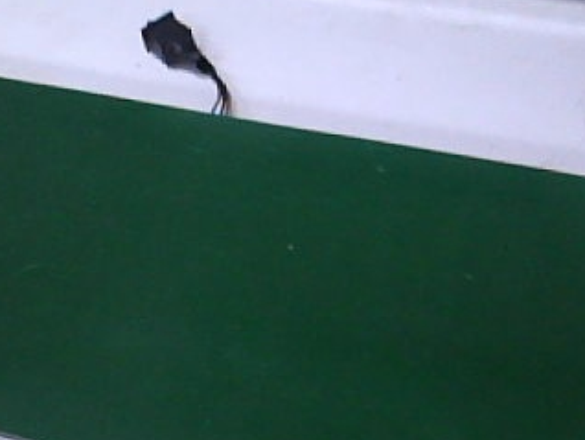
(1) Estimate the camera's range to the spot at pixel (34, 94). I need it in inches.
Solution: Approximately 14.6 in.
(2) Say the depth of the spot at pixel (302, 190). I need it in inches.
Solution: Close to 13.2 in.
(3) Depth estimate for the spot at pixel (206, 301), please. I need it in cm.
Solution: It's roughly 31.1 cm from the lens.
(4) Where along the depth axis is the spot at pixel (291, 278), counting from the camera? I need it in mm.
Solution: Roughly 314 mm.
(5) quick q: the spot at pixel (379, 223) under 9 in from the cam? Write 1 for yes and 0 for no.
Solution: 0
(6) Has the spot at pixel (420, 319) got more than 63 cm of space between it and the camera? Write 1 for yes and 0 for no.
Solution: 0
